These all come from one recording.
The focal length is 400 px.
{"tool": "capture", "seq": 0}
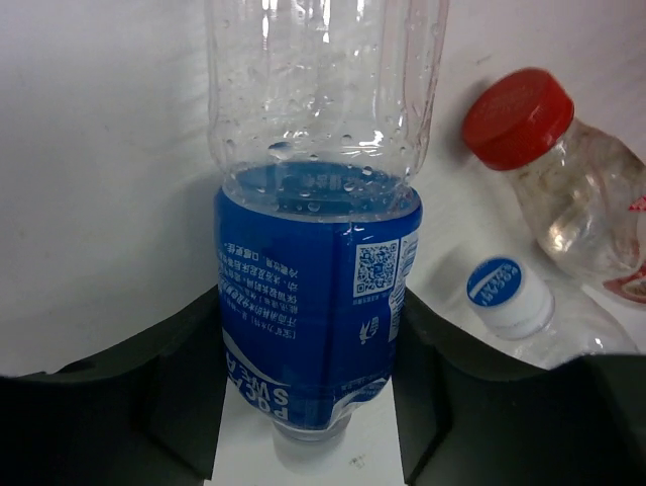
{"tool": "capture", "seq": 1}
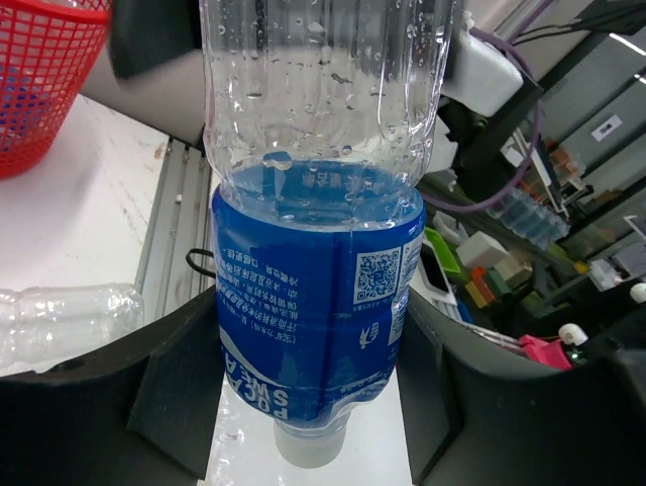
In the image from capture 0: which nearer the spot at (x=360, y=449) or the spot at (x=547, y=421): The spot at (x=547, y=421)
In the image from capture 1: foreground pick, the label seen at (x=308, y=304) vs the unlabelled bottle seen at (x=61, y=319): The label
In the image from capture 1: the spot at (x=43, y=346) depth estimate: 0.345 meters
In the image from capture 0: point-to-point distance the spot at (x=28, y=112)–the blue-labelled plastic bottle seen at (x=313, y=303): 0.100 meters
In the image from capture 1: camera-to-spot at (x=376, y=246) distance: 0.092 meters
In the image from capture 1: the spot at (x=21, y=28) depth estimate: 0.290 meters
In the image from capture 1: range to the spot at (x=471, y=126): 0.456 meters
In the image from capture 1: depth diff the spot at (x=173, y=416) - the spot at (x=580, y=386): 0.048 meters
